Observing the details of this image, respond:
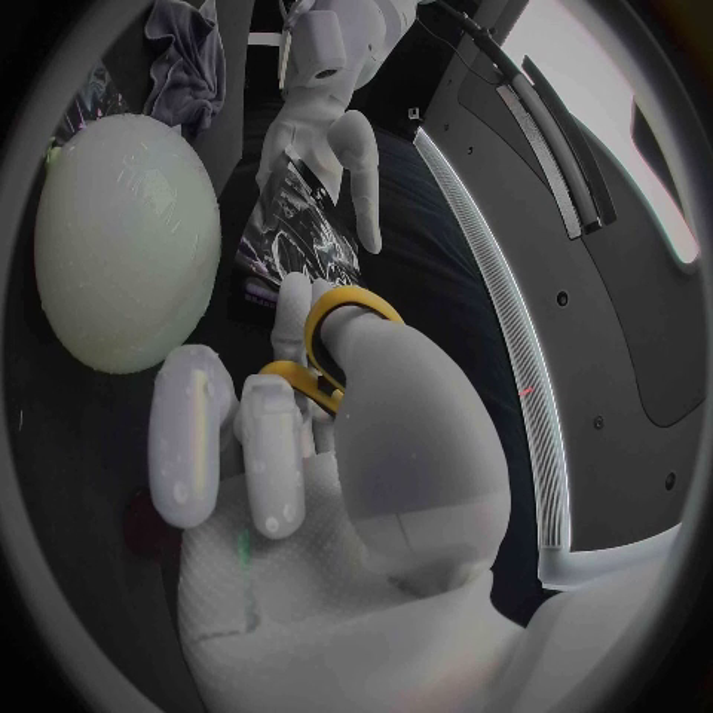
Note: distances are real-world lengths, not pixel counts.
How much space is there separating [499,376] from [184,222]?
4.780 ft

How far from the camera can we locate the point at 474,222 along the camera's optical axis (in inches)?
53.23

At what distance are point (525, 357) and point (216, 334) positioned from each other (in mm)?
1676

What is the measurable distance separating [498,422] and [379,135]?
2.362 m

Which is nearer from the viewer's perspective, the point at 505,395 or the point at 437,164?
the point at 505,395

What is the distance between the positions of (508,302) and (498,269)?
8.64 inches

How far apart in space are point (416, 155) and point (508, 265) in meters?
1.557

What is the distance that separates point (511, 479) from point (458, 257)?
1259mm

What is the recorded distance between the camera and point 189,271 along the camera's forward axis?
102 mm

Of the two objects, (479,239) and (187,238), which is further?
(479,239)

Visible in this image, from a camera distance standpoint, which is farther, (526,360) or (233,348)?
(526,360)

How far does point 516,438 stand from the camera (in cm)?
98.4

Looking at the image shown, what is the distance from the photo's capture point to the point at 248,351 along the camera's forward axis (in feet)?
1.925

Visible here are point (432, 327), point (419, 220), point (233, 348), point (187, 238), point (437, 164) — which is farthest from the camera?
point (437, 164)

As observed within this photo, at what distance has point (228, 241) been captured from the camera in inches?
26.21

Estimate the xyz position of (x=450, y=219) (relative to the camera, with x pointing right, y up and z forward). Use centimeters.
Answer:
(88.3, 96.3, 148.2)

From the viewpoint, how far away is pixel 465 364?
97.5cm

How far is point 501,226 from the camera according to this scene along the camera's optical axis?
3.717 feet

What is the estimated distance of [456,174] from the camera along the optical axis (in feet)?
4.732

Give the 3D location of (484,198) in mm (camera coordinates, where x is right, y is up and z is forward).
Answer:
(1094, 1026, 1222)

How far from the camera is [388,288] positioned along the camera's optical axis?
911mm

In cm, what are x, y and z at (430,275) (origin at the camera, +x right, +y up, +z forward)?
(46.1, 37.2, 107.7)

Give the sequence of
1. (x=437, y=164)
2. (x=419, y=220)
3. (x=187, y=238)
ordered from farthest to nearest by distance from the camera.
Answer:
(x=437, y=164) → (x=419, y=220) → (x=187, y=238)
